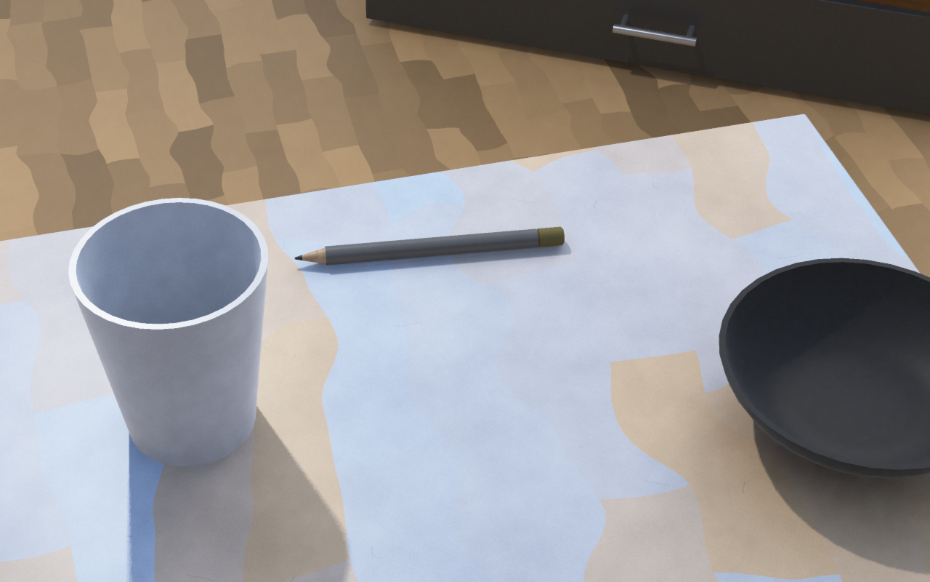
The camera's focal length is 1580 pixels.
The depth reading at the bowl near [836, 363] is 30.1 in.
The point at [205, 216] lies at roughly 27.6 in from the camera.
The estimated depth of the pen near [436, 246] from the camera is 32.1 in.
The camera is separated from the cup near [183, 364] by 25.9 in.
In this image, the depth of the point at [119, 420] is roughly 28.9 in.
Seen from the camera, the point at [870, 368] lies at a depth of 30.0 in.
